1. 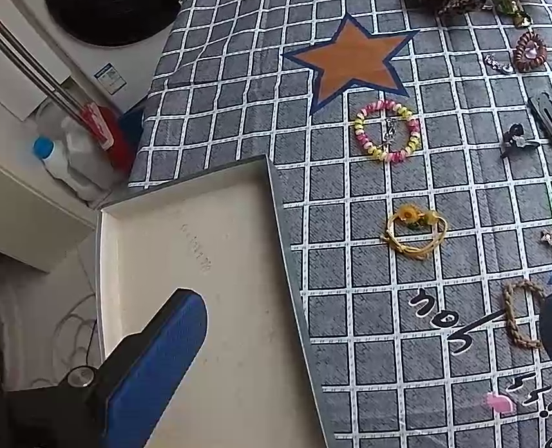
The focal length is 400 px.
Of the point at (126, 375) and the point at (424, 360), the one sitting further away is the point at (424, 360).
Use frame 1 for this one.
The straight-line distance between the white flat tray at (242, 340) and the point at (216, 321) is 0.03 m.
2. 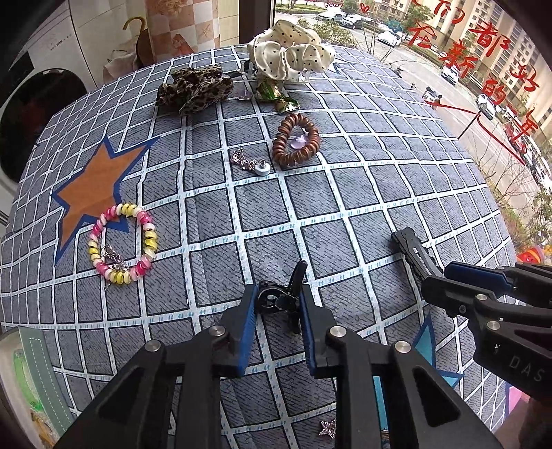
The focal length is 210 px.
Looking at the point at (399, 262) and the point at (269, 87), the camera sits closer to the point at (399, 262).
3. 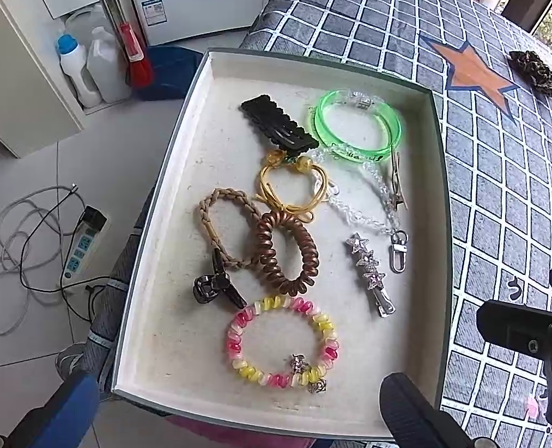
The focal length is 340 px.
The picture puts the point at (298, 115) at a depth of 0.29 m.
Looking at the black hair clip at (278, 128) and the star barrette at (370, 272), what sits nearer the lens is the star barrette.
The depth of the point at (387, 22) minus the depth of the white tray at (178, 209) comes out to 0.12 m.
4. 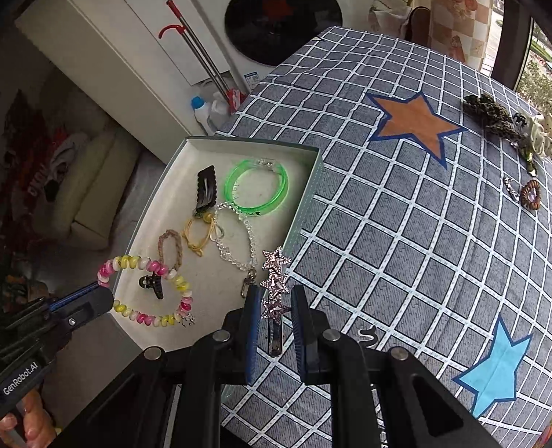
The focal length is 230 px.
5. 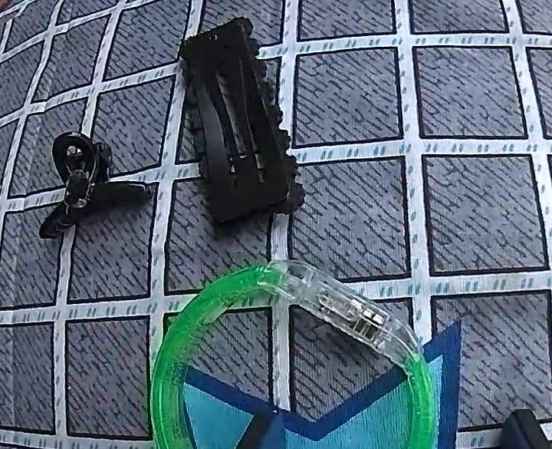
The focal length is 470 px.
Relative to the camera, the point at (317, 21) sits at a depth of 0.16 m.
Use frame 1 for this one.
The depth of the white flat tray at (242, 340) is 0.36 m.
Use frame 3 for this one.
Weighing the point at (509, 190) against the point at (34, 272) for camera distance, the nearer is the point at (509, 190).
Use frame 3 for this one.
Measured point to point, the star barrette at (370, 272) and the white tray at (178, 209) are 0.15 m apart.
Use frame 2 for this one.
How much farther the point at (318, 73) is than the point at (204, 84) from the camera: 0.10 m.
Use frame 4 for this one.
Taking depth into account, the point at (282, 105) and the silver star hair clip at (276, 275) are 0.30 m apart.
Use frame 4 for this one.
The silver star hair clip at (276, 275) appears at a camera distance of 0.13 m.
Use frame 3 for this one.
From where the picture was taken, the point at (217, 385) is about 0.20 m away.
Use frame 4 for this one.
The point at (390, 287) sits 0.19 m from the camera.
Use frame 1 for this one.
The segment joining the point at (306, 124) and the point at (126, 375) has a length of 0.37 m.
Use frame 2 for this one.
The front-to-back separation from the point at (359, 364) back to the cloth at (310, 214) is 0.09 m.
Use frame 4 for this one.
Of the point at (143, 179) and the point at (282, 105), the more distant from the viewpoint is the point at (143, 179).
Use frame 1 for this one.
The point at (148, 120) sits 0.48 m from the camera.
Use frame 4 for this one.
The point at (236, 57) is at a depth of 0.85 m.
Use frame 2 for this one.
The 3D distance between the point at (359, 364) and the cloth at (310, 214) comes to 0.11 m.
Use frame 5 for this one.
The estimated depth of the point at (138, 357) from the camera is 0.14 m.
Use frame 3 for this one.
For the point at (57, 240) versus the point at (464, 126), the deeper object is the point at (57, 240).
